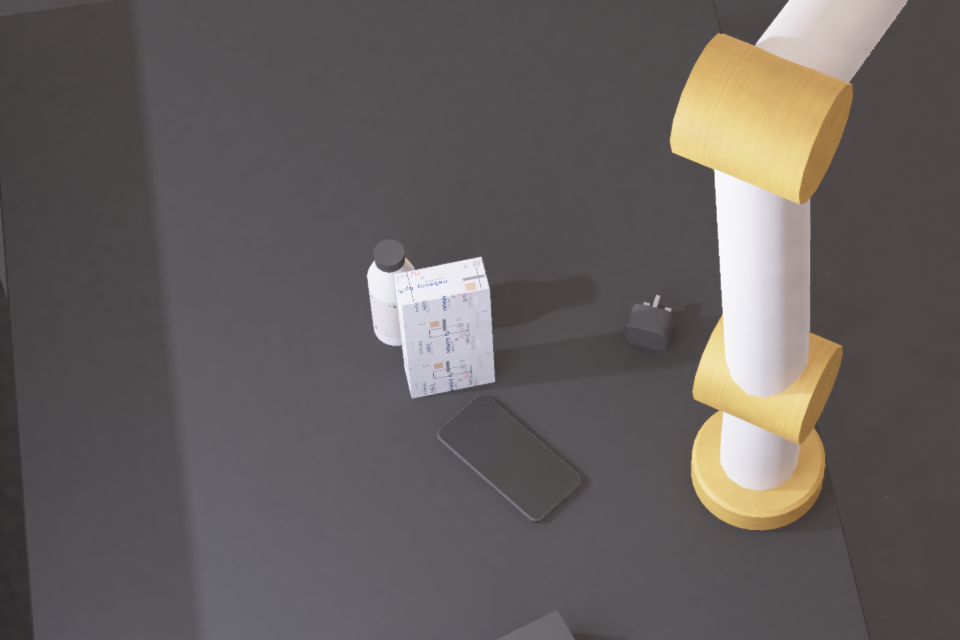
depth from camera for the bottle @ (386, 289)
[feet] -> 9
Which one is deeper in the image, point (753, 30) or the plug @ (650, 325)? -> point (753, 30)
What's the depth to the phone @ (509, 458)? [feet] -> 9
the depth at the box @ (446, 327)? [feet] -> 9
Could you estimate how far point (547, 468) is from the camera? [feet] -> 9
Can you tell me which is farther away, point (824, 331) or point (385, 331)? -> point (824, 331)
